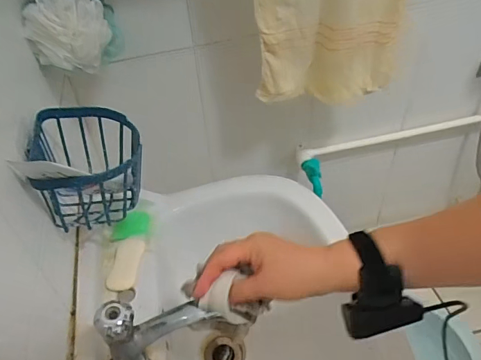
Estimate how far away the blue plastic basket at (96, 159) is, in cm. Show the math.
Endpoints: (88, 107), (88, 229)
Real span ≈ 16.0 cm
Apparent span = 229 - 107 = 122 px
Focal length ≈ 410 px
Depth = focal length · real span / apparent span = 410 · 16.0 / 122 = 53.8 cm
